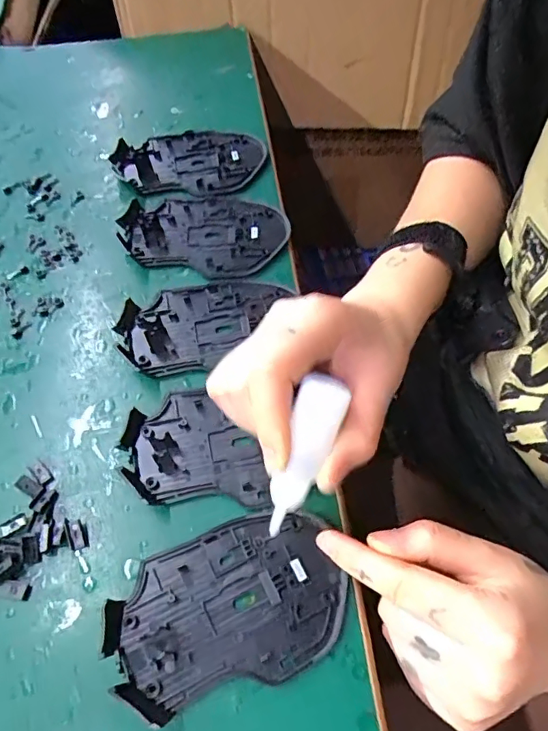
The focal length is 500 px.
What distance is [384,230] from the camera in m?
0.81

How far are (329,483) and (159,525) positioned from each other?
9.9 centimetres

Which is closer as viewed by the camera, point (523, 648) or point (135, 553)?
point (523, 648)

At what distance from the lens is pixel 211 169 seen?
40.1cm

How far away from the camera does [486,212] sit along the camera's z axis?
0.36 metres

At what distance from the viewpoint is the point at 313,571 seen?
9.53 inches

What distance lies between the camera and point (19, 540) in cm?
25.3

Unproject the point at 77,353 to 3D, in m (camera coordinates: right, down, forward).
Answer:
(-0.122, -0.007, 0.315)

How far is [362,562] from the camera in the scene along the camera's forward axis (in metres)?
0.23

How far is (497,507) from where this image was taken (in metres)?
0.35

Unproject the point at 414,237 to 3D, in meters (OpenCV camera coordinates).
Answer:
(0.092, -0.083, 0.329)

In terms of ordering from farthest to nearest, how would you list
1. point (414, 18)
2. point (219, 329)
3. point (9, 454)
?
1. point (414, 18)
2. point (219, 329)
3. point (9, 454)

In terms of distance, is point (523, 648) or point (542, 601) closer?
point (523, 648)

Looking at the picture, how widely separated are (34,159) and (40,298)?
0.489 ft

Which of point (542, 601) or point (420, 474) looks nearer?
point (542, 601)

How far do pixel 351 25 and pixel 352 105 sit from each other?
7.1 cm

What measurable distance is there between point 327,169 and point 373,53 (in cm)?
17.0

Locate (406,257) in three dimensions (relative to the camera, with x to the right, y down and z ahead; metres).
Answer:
(0.084, -0.068, 0.318)

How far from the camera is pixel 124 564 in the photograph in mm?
248

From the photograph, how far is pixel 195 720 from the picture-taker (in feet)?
0.70

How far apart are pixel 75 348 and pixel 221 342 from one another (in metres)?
0.09

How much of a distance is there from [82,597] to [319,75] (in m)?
0.55

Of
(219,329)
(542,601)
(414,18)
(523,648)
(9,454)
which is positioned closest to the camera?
(523,648)
